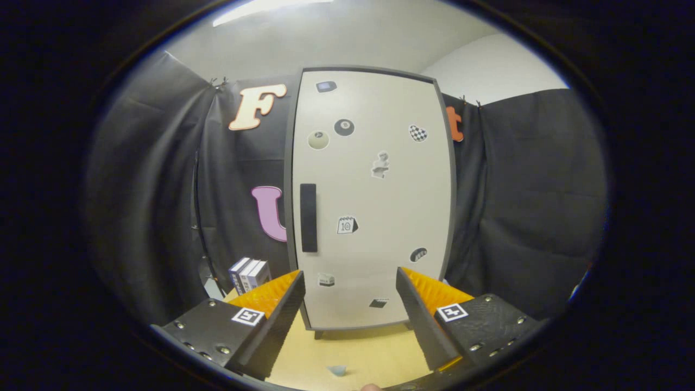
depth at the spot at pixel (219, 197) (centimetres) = 69.3
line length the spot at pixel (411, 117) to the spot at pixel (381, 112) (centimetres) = 7.5
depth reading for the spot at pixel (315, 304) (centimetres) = 37.7
